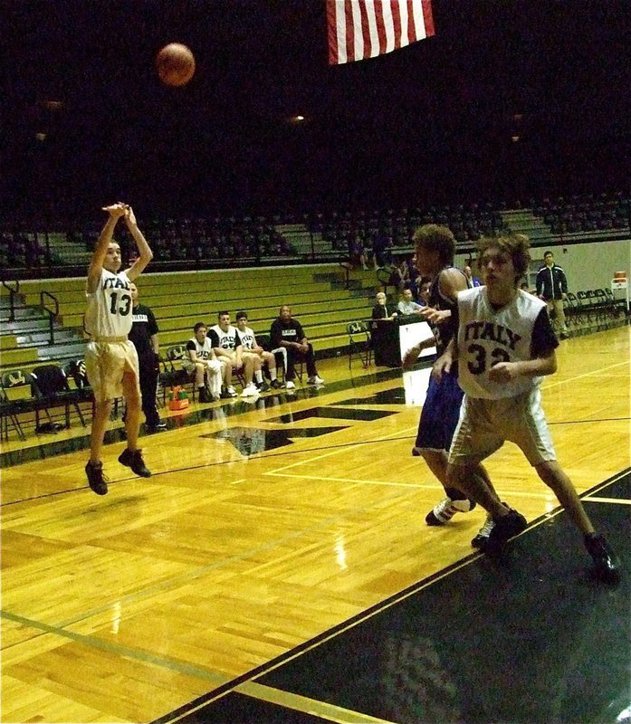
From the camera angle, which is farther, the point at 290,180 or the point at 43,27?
the point at 290,180

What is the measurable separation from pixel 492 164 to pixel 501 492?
19.7 m

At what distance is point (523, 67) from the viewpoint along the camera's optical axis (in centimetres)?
1816

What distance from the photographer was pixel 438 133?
69.6 feet

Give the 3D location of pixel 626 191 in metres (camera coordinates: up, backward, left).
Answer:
(4.79, -24.11, -8.75)

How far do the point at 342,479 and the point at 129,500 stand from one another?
147cm

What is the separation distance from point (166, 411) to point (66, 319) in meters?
4.16

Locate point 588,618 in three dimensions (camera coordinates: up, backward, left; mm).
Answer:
(-944, -3156, -1005)

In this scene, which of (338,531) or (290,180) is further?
(290,180)

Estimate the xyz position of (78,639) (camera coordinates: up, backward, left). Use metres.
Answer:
(-1.10, -3.40, 0.94)

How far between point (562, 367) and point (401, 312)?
322 centimetres

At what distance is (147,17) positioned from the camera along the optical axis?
13.0m

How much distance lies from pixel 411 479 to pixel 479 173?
62.1 feet

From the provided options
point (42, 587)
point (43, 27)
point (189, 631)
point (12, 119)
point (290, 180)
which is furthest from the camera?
point (290, 180)

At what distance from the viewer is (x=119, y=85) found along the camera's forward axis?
15891mm

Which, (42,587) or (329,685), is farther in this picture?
(42,587)

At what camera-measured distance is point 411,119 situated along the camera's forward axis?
794 inches

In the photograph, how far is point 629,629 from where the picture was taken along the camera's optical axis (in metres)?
3.02

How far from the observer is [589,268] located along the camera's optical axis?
22.7 meters

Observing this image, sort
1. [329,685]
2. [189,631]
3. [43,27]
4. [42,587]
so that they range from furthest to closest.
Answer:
1. [43,27]
2. [42,587]
3. [189,631]
4. [329,685]

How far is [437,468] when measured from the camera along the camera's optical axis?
4.44 metres

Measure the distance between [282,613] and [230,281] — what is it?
46.3ft

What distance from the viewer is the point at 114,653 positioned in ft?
10.6
